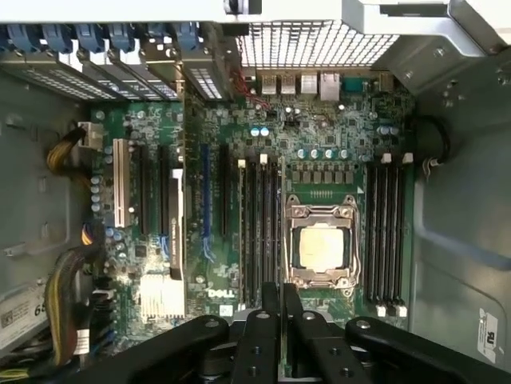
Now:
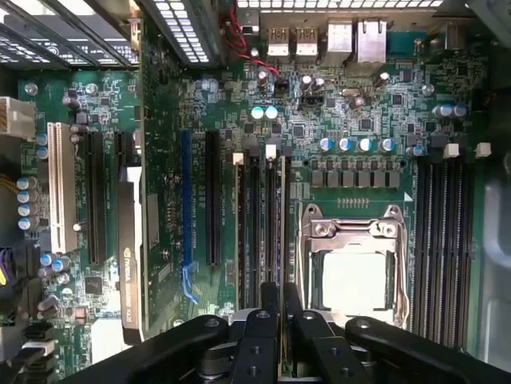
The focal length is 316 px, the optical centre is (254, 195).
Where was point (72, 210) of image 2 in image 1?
[127, 198]
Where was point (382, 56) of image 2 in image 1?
[336, 96]
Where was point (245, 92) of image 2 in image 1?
[247, 117]
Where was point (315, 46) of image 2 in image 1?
[294, 87]
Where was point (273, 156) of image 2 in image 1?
[265, 162]
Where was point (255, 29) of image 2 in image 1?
[253, 78]
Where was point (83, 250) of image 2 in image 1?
[134, 226]
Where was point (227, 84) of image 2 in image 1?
[234, 112]
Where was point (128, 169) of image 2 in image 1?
[174, 170]
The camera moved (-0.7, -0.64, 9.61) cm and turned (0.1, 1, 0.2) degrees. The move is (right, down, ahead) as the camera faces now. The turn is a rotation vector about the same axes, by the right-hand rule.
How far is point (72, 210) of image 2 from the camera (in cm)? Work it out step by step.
Same point in image 1: (127, 198)
Lens distortion: small
Without the rotation = (127, 198) rotated by (-0.1, -1, -0.2) degrees = (121, 199)
Parallax in x = 121 - 72 = 49 px
Pixels from centre = 121 - 254 = -133 px
Depth = (focal length × move right - pixels from centre × move ahead) / parallax = (316 × (-0.7) - (-133) × 9.61) / 49 = (-221.2 - (-1278.13)) / 49 = 1056.93 / 49 = 21.6 cm
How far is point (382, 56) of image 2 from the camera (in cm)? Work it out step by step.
Same point in image 1: (336, 96)
Lens distortion: small
Without the rotation = (336, 96) rotated by (-0.1, -1, -0.2) degrees = (330, 97)
Parallax in x = 330 - 382 = -52 px
Pixels from centre = 330 - 254 = 76 px
Depth = (focal length × move right - pixels from centre × move ahead) / parallax = (316 × (-0.7) - 76 × 9.61) / (-52) = (-221.2 - 730.36) / (-52) = -951.56 / (-52) = 18.3 cm
